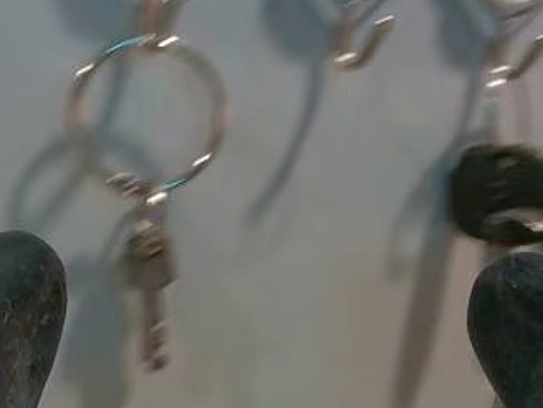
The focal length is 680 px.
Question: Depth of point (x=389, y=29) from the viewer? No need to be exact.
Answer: Roughly 21 cm.

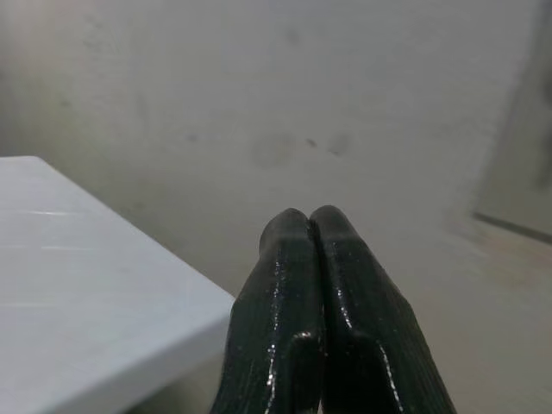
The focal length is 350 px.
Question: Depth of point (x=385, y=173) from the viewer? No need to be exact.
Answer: Roughly 35 cm.

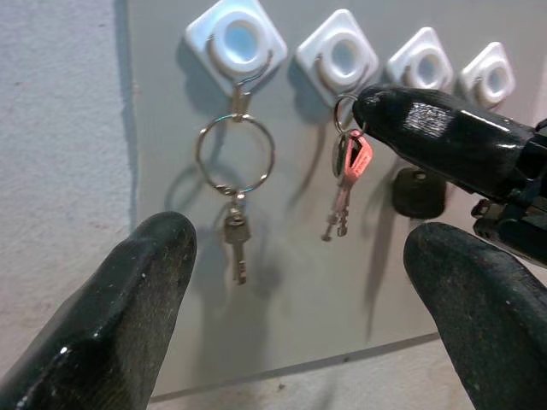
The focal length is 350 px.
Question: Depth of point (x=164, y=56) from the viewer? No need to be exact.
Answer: Roughly 16 cm.

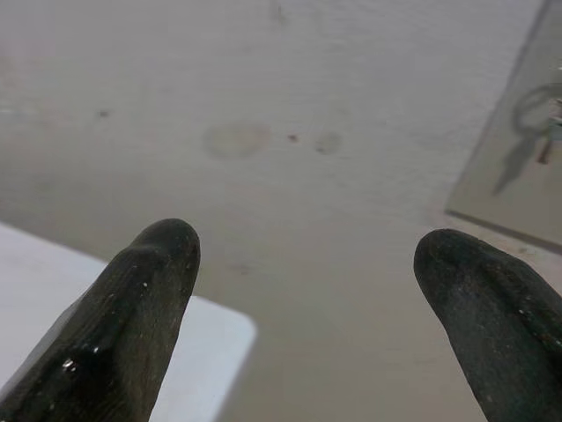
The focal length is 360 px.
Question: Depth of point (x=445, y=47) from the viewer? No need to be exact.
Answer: Roughly 32 cm.

